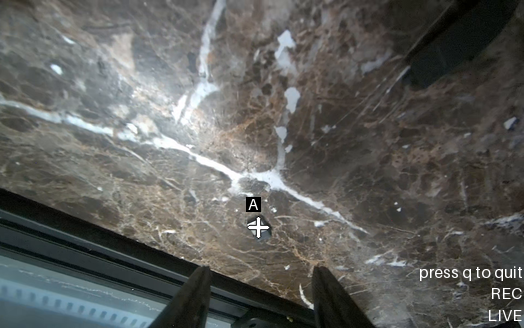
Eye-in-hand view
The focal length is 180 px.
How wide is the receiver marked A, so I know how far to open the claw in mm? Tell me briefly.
Maybe 16 mm.
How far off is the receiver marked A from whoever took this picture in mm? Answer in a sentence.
The camera is 145 mm from the receiver marked A.
